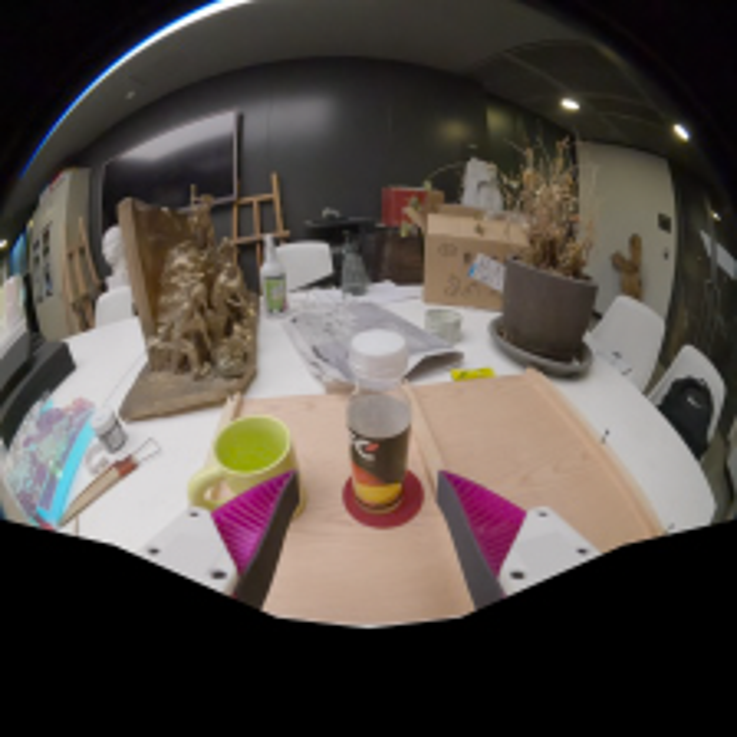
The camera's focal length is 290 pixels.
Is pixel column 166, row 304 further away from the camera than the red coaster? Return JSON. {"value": true}
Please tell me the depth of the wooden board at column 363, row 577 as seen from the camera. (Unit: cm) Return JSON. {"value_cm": 21.5}
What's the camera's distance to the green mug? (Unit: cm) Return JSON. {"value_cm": 28.1}
